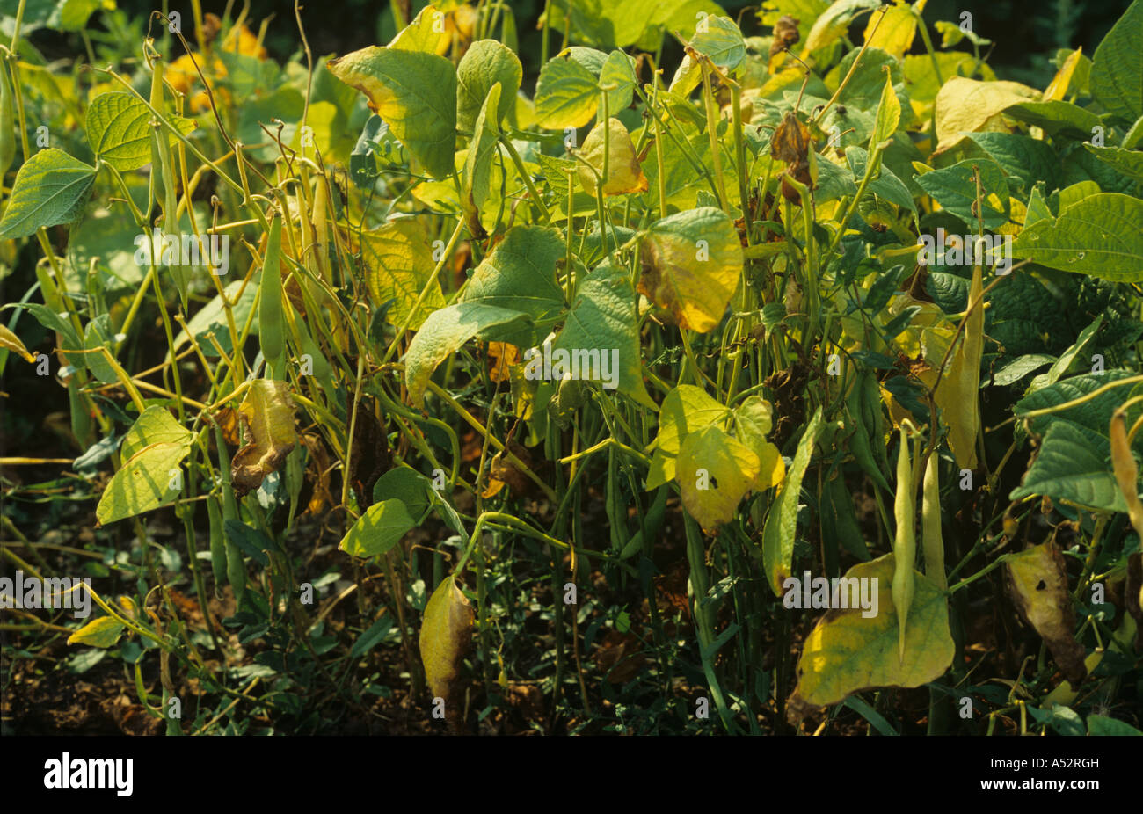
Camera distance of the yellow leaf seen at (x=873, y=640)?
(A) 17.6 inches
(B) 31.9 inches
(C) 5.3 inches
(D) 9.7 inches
(B) 31.9 inches
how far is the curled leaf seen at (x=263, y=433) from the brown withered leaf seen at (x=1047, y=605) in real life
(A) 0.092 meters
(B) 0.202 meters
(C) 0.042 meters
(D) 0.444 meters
(D) 0.444 meters
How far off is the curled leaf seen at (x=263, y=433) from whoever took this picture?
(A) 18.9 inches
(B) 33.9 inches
(B) 33.9 inches
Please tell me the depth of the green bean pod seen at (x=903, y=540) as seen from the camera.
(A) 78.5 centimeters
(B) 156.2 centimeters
(A) 78.5 centimeters
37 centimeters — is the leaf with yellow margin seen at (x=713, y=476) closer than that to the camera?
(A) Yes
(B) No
(B) No
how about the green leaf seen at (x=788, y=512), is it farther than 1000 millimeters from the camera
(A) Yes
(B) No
(B) No
